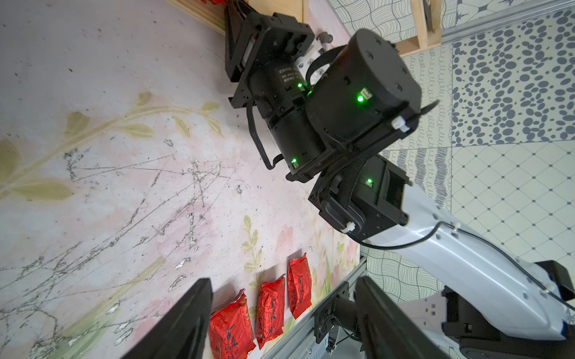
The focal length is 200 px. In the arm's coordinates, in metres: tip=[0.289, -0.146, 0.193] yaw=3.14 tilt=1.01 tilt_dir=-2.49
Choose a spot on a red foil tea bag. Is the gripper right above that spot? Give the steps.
Red foil tea bag: pixel (272, 290)
Going straight down, the gripper lands at: (147, 236)
Gap right in the image: about 0.174 m
Gap up in the image: about -0.108 m
Image right, in the arm's axes = (cos(yaw), sin(yaw)) = (cos(3.14), sin(3.14)) = (-1.000, 0.002)
Image up, in the arm's axes = (-sin(yaw), cos(yaw)) = (-0.002, -1.000)
Move = gap right * image right + gap up * image up = 0.174 * (-1.000, 0.002) + (-0.108) * (-0.002, -1.000) = (-0.174, 0.108) m
Target = tip + move = (0.289, -0.146) + (-0.174, 0.108) = (0.115, -0.038) m
Distance to move = sqrt((-0.174)^2 + 0.108^2) = 0.205 m
Lined up (within 0.02 m)? 0.205 >= 0.02, so no
